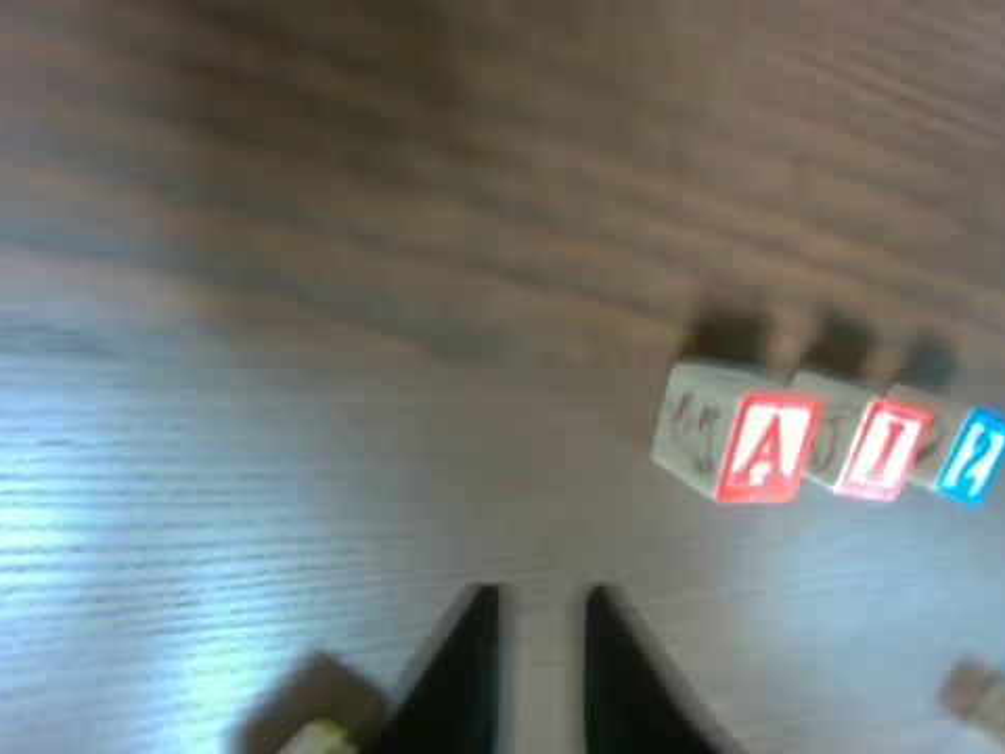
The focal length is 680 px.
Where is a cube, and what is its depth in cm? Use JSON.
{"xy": [733, 436], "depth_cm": 17.4}
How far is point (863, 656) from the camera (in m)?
0.286
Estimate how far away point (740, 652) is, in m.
0.250
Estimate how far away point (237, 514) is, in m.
0.157
